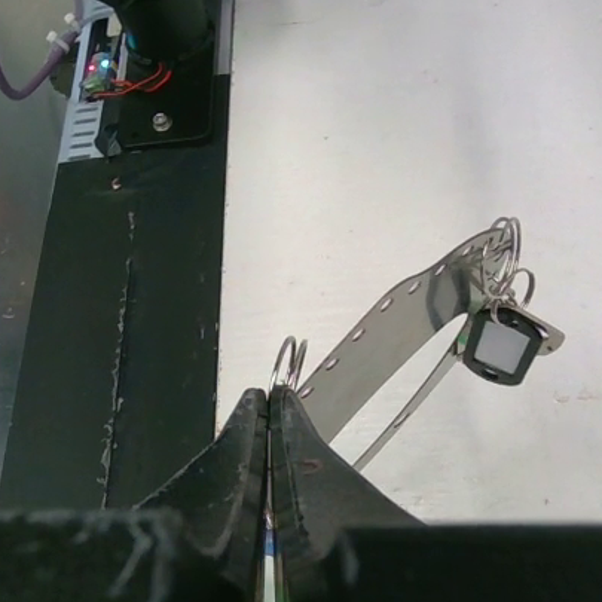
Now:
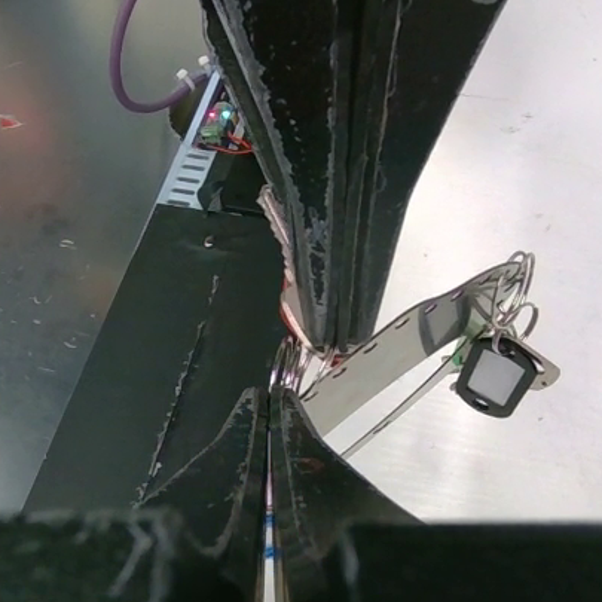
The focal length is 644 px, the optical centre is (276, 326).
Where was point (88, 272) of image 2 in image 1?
[8, 245]
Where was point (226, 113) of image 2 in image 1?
[105, 63]
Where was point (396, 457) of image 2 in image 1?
[342, 326]
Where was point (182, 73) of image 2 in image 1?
[51, 36]
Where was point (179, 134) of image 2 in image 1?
[64, 94]
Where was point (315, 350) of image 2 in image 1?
moved
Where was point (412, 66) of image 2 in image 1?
moved
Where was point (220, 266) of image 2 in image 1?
[133, 203]
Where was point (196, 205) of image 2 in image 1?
[97, 154]
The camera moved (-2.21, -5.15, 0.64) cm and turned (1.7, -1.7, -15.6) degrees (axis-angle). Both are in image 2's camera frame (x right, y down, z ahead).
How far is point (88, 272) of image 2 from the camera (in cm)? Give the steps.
Match in image 1: (8, 245)
Lens distortion: small
With the camera's turn undone = (8, 245) rotated by (-1.7, 1.7, 15.6) degrees = (60, 200)
Disparity in y = 200 - 272 = -72 px
Pixels from centre = 200 - 326 = -126 px
Depth = (focal length · move down - pixels from centre · move ahead) / disparity = (644 · (-5.15) - (-126) · 0.64) / (-72) = (-3316.6 - (-80.64)) / (-72) = -3235.96 / (-72) = 44.9 cm
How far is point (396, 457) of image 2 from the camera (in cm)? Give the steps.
Match in image 1: (342, 326)
Lens distortion: small
With the camera's turn undone = (342, 326) rotated by (-1.7, 1.7, 15.6) degrees = (356, 365)
Disparity in y = 365 - 457 = -92 px
Pixels from centre = 365 - 326 = 39 px
Depth = (focal length · move down - pixels from centre · move ahead) / disparity = (644 · (-5.15) - 39 · 0.64) / (-92) = (-3316.6 - 24.96) / (-92) = -3341.56 / (-92) = 36.3 cm
